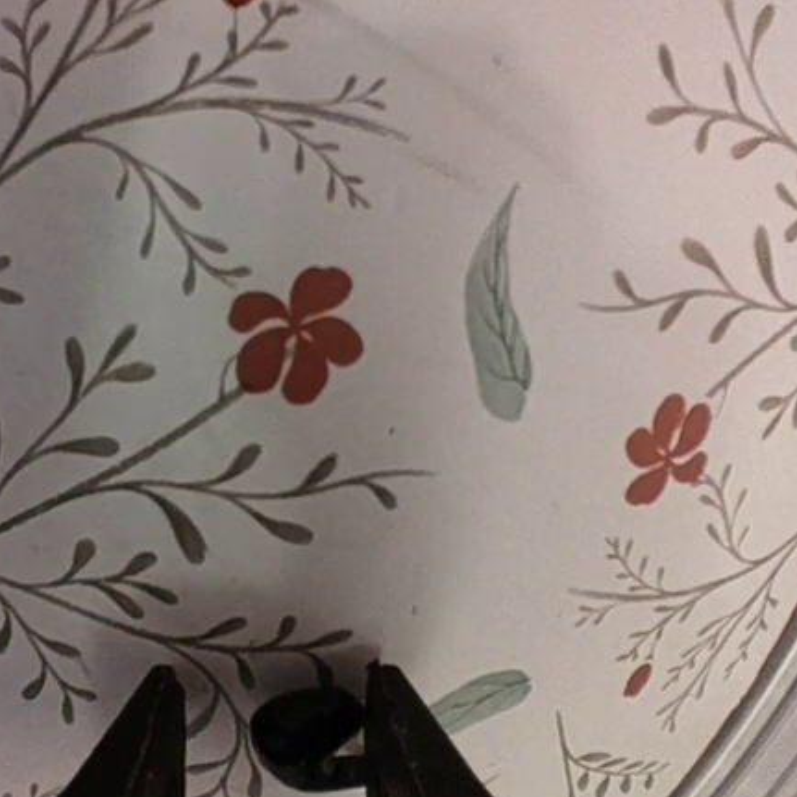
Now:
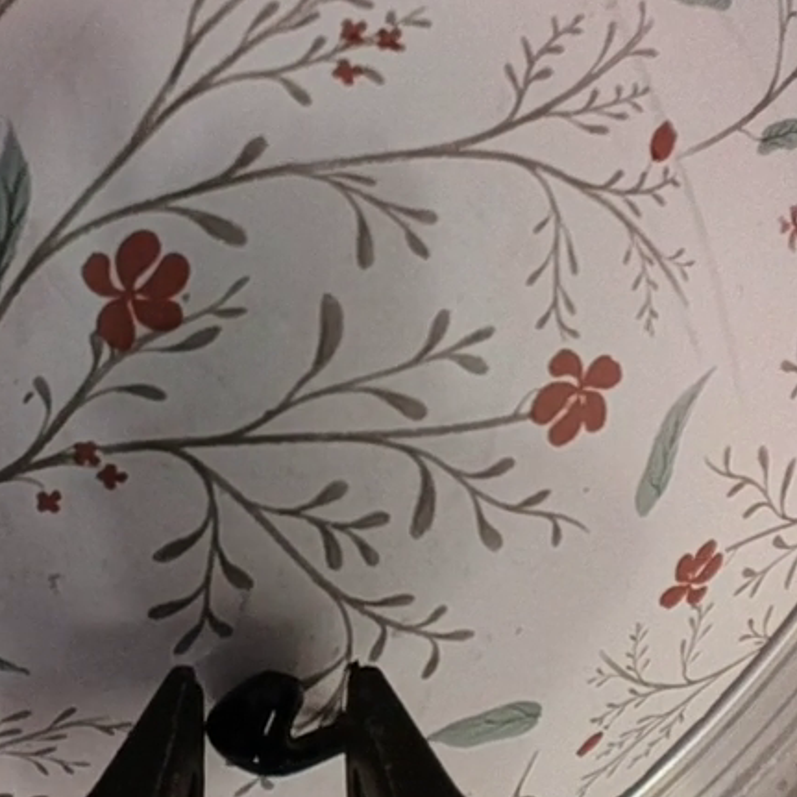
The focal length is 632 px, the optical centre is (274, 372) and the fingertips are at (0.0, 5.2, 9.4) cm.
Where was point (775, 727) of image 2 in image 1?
out of view
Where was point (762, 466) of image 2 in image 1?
[704, 264]
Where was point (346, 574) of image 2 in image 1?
[155, 618]
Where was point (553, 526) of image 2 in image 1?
[372, 488]
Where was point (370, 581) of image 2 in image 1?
[185, 618]
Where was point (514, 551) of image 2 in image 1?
[336, 535]
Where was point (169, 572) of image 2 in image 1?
[11, 659]
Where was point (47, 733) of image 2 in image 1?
out of view
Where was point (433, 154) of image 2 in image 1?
out of view
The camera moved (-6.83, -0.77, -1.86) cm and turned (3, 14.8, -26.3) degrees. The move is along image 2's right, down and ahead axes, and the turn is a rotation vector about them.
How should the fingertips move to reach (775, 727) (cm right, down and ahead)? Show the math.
In image 1: out of view, so can't triangulate
Estimated depth ≈ 14.7 cm
Right of the camera ≈ 17.5 cm
Down from the camera ≈ 12.4 cm
From the fingertips = (right, down, depth) − fingertips = (17.5, 12.4, 14.7) − (0.0, 5.2, 9.4) = (17.5, 7.2, 5.3) cm
Between the fingers? no
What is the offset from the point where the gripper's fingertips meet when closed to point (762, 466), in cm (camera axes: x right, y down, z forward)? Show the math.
In image 1: (704, 264)
Lens distortion: too large to triangulate
Estimated depth ≈ 11.3 cm
Right of the camera ≈ 11.1 cm
Down from the camera ≈ 2.2 cm
From the fingertips = (right, down, depth) − fingertips = (11.1, 2.2, 11.3) − (0.0, 5.2, 9.4) = (11.1, -3.0, 1.9) cm
Between the fingers? no
